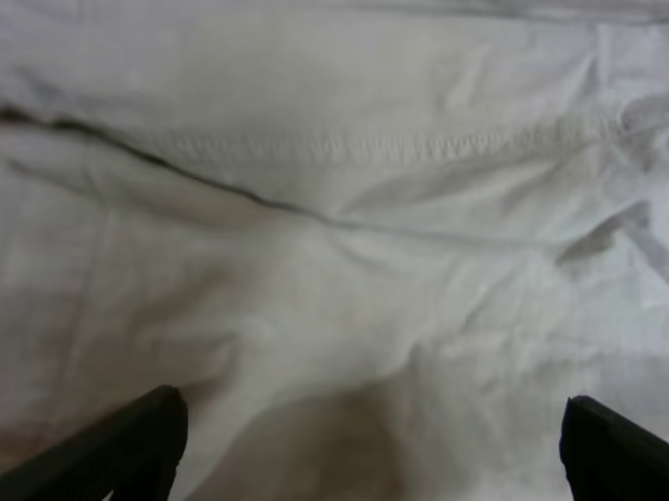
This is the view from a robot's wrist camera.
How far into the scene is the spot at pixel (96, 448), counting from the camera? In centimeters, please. Approximately 7.0 cm.
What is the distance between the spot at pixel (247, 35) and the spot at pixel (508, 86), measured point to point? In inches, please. About 4.8 in, straight-line.
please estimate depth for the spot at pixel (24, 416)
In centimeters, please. Maybe 17.4 cm.
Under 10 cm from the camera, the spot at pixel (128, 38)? no
